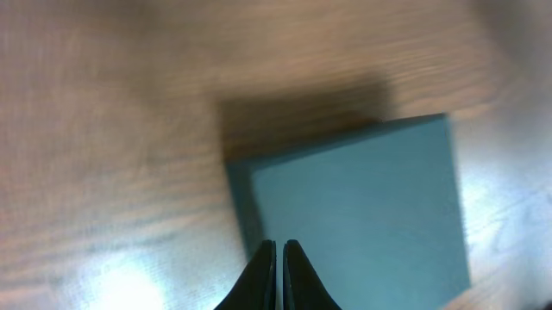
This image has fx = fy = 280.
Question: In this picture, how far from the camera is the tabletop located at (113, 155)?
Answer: 22.2 cm

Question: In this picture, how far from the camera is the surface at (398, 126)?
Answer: 24.7 cm

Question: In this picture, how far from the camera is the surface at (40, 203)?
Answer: 20.4 cm

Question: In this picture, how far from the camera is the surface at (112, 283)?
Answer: 22.5 cm

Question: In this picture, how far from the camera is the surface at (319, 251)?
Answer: 20.3 cm

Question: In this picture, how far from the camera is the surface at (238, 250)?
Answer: 26.7 cm

